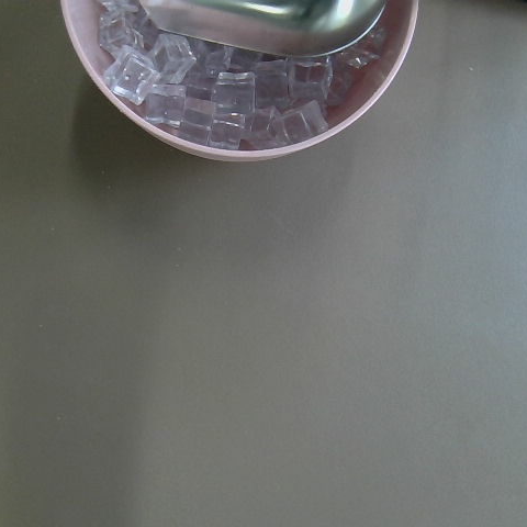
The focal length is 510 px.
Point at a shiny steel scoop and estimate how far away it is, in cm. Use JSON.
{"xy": [300, 27], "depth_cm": 29.3}
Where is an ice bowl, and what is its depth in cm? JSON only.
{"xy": [400, 17], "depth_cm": 30.1}
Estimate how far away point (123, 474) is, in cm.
35.1
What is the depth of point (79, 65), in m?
0.370
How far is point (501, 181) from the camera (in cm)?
38.2
